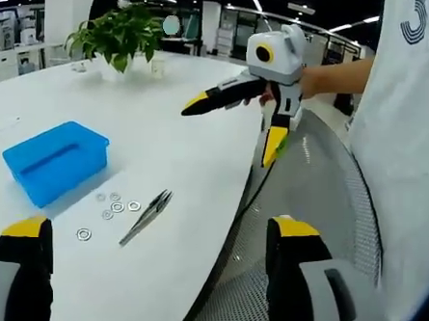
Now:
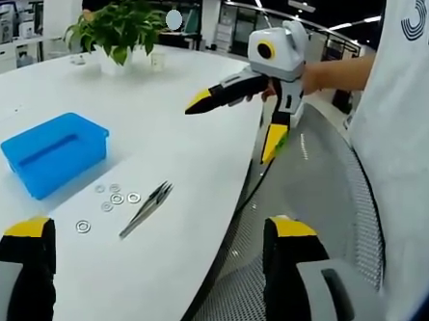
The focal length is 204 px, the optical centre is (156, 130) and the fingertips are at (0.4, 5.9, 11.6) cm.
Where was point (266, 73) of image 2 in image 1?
[264, 77]
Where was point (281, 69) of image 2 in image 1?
[279, 73]
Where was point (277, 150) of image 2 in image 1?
[277, 153]
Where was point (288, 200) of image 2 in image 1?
[289, 203]
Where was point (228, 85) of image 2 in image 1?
[226, 87]
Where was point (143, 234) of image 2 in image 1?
[143, 242]
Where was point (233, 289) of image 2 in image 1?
[234, 293]
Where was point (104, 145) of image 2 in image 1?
[105, 153]
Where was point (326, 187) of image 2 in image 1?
[326, 191]
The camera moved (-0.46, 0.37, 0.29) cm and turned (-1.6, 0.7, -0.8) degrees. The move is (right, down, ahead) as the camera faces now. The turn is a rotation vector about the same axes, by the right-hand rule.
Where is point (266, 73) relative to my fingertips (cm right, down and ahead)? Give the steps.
Match in image 1: (264, 77)
Lens distortion: too large to triangulate
Estimated depth ≈ 25.0 cm
Right of the camera ≈ 15.6 cm
Down from the camera ≈ -8.0 cm
From the fingertips = (right, down, depth) − fingertips = (15.6, -8.0, 25.0) − (0.4, 5.9, 11.6) = (15.2, -13.9, 13.4) cm
Is that point where the fingertips would close? no
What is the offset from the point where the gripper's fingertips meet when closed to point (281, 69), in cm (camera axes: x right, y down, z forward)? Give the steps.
Match in image 1: (279, 73)
Lens distortion: too large to triangulate
Estimated depth ≈ 22.1 cm
Right of the camera ≈ 16.3 cm
Down from the camera ≈ -7.9 cm
From the fingertips = (right, down, depth) − fingertips = (16.3, -7.9, 22.1) − (0.4, 5.9, 11.6) = (15.9, -13.8, 10.5) cm
Is that point where the fingertips would close? no
